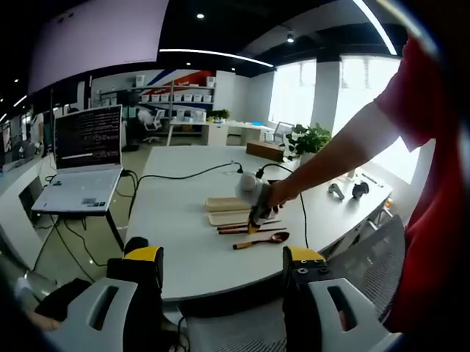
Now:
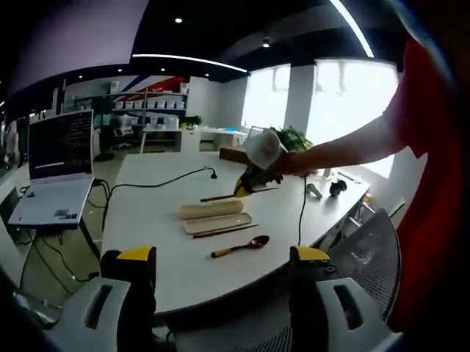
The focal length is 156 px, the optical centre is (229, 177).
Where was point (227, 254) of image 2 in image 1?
[248, 247]
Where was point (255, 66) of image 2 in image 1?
[281, 61]
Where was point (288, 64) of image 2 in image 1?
[314, 60]
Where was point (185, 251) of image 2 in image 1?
[208, 241]
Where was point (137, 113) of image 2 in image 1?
[164, 106]
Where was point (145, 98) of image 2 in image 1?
[172, 92]
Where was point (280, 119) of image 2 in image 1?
[308, 116]
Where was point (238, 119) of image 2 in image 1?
[265, 114]
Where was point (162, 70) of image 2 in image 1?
[188, 64]
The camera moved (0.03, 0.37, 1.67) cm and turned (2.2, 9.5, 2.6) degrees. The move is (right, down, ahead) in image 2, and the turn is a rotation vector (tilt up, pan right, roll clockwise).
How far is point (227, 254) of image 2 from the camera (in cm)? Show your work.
Match in image 1: (248, 247)
Lens distortion: too large to triangulate
Depth ≈ 38.7 cm
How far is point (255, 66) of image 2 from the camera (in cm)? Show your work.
Match in image 1: (281, 61)
Lens distortion: too large to triangulate
Depth ≈ 421.8 cm
